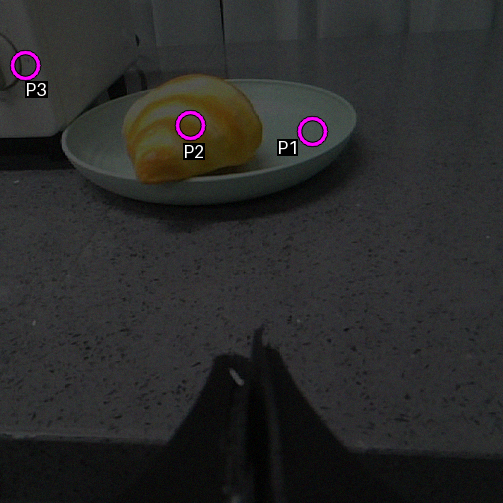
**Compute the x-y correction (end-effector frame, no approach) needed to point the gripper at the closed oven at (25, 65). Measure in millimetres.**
138 left and 59 up

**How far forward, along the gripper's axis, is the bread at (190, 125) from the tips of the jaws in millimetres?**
188

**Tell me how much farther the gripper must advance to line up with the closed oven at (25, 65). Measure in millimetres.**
256

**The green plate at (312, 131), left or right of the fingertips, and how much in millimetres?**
48 right

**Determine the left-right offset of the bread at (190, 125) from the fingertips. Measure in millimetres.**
29 left

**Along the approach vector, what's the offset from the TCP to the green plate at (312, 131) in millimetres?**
292

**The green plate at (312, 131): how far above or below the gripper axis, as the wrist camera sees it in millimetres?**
14 up

